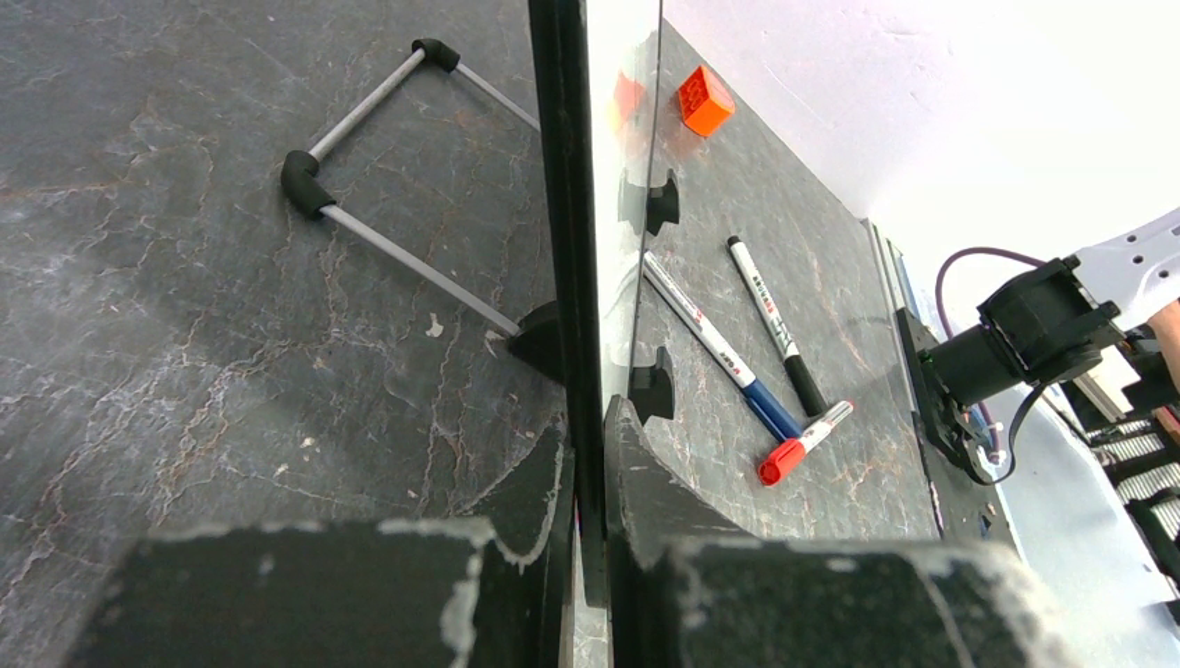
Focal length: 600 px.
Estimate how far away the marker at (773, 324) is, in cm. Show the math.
True size ≈ 13.5 cm
Opposite edges: (729, 239), (819, 412)
Size in pixels = √((819 − 729)² + (412 − 239)²) = 195 px
Depth = focal length × true size / size in pixels = 600 × 13.5 / 195 = 41.5 cm
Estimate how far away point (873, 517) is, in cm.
36.3
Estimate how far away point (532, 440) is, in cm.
22.2
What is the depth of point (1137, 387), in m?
1.324
